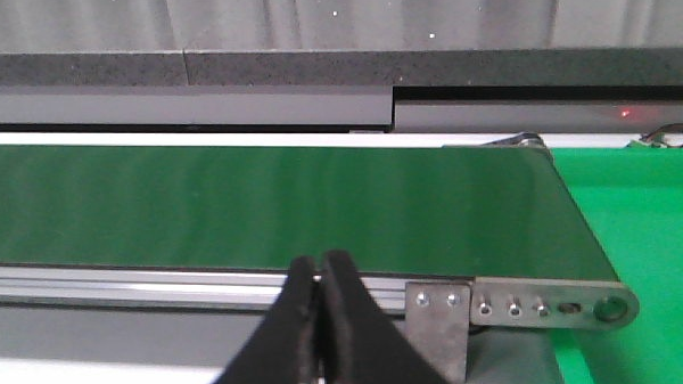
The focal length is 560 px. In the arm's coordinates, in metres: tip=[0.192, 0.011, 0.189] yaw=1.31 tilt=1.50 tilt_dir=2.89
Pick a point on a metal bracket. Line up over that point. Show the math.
Metal bracket: pixel (436, 305)
Going straight down, the gripper lands: below the picture
Error right in the picture ≈ 0.056 m
Error up in the picture ≈ 0.145 m
Picture right, in the arm's axes = (cos(yaw), sin(yaw)) = (cos(1.31), sin(1.31)) = (0.258, 0.966)
Picture up, in the arm's axes = (-sin(yaw), cos(yaw)) = (-0.966, 0.258)
Move = error right × picture right + error up × picture up = 0.056 × (0.258, 0.966) + 0.145 × (-0.966, 0.258) = (-0.126, 0.092) m
New position = tip + move = (0.192, 0.011) + (-0.126, 0.092) = (0.066, 0.103) m
Distance to move = √((-0.126)² + 0.092²) = 0.156 m
Already lined up (within 0.02 m)? 0.156 ≥ 0.02, so no
